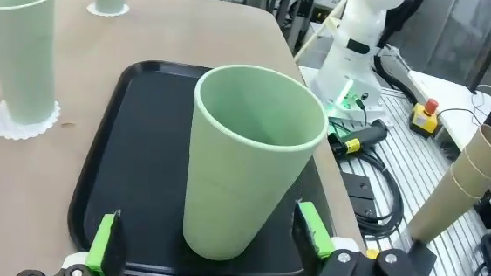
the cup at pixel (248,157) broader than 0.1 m No
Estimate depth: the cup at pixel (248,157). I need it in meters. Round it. 0.16 m
